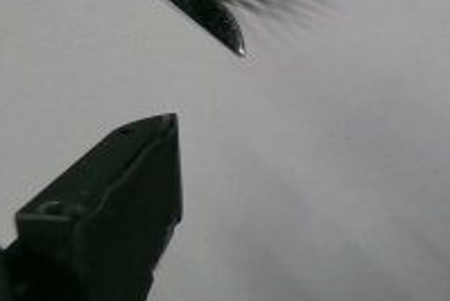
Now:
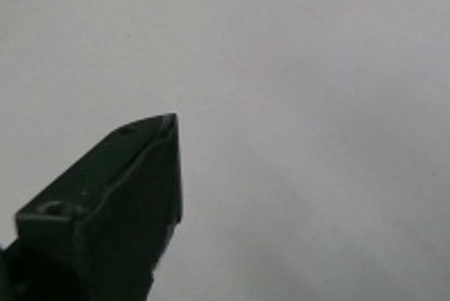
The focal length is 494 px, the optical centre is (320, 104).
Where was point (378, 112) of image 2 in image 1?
[379, 110]
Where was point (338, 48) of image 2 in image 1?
[338, 46]
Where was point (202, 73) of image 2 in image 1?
[201, 72]
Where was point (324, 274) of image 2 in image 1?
[326, 273]
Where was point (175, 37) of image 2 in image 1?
[174, 36]
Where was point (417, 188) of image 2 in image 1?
[418, 186]
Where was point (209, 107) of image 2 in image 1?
[208, 106]
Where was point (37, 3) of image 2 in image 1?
[35, 3]
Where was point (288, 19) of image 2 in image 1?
[287, 17]
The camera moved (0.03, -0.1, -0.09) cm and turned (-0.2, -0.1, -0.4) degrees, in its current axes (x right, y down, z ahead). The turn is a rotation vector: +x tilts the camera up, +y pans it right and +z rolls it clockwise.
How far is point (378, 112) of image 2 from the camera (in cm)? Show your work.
Match in image 1: (379, 110)
Lens distortion: small
Corrected for the turn = (379, 110) rotated by (0.2, 0.1, 0.4) degrees = (380, 109)
Disparity in y = 109 - 112 = -3 px, too small to triangulate
Depth ~ 16.2 cm
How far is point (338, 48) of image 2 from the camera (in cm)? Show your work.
Match in image 1: (338, 46)
Lens distortion: small
Corrected for the turn = (338, 46) rotated by (0.2, 0.1, 0.4) degrees = (339, 44)
Disparity in y = 44 - 48 = -4 px, too small to triangulate
Depth ~ 18.3 cm
